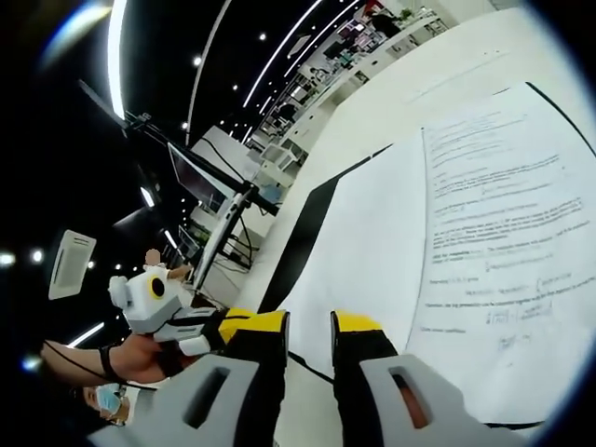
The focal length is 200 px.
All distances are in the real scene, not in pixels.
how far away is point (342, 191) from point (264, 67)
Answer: approx. 5653 millimeters
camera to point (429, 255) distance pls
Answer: approx. 127 millimeters
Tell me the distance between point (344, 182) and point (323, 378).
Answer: approx. 301 millimeters
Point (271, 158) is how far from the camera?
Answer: approx. 3222 millimeters
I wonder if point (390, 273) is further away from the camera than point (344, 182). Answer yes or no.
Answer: no
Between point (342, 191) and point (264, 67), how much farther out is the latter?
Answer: approx. 3569 millimeters
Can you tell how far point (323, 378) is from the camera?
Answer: approx. 144 millimeters
